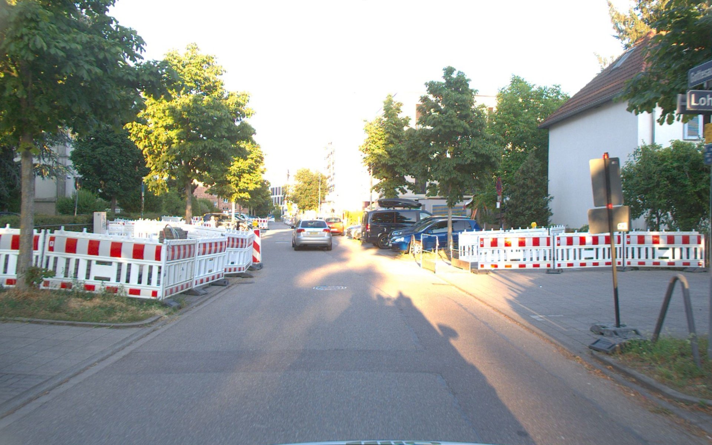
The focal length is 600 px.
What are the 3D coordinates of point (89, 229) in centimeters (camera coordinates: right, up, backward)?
(-1206, -44, -2655)

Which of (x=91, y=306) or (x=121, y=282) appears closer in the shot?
(x=91, y=306)

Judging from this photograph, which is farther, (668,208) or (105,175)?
(105,175)

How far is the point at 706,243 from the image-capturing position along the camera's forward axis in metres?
17.5

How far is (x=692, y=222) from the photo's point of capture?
17656 millimetres

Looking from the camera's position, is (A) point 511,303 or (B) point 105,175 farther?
(B) point 105,175

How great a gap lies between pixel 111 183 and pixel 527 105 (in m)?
26.7

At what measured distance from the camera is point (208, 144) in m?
20.3

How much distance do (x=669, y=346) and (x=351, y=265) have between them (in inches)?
543

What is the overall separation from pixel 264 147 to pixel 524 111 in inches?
852

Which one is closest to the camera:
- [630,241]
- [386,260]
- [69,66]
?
[69,66]

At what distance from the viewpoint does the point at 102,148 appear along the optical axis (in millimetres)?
39611

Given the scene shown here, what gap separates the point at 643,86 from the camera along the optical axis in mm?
8773

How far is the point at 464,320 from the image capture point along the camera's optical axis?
31.0 feet

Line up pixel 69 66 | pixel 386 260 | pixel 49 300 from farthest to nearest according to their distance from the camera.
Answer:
pixel 386 260
pixel 49 300
pixel 69 66

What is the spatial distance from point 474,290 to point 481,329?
5.00 meters

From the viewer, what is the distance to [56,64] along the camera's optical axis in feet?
26.9

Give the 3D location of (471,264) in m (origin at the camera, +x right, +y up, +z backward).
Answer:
(3.52, -1.40, -19.27)

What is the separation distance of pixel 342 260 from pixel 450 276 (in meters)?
5.91

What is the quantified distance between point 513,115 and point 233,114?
15979 mm

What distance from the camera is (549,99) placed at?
3198 cm

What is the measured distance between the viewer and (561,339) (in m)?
8.05

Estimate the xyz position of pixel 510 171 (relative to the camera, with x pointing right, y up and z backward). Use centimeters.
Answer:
(829, 253, -3335)
